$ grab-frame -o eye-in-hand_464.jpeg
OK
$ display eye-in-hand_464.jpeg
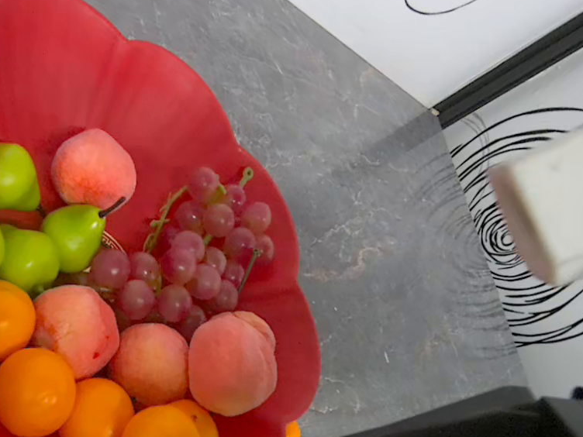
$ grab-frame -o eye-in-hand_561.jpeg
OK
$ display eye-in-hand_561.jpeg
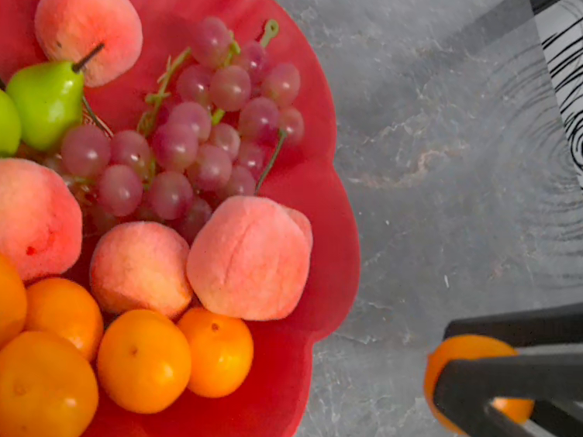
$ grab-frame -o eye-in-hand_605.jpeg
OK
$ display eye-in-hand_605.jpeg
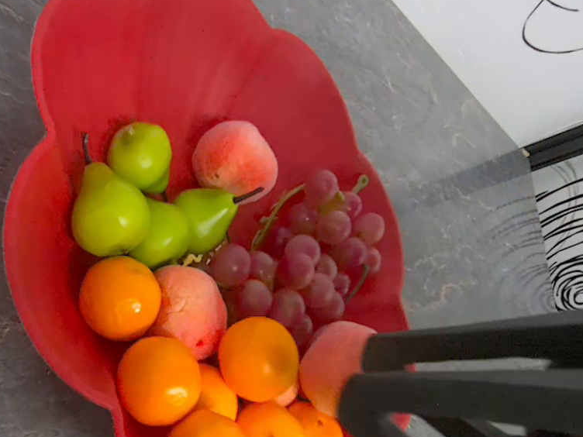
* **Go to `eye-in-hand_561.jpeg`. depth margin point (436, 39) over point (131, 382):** 0.39 m
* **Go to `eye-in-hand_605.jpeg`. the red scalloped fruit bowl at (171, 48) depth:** 0.26 m
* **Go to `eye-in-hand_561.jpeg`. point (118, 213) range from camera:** 0.19 m
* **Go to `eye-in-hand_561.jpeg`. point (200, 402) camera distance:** 0.19 m
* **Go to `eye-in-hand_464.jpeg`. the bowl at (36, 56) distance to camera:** 0.25 m
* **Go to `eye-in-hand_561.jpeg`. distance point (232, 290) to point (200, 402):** 0.05 m
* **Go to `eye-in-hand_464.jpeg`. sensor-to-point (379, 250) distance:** 0.55 m
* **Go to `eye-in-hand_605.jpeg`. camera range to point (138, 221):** 0.20 m
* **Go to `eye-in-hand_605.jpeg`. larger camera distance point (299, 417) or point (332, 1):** point (332, 1)
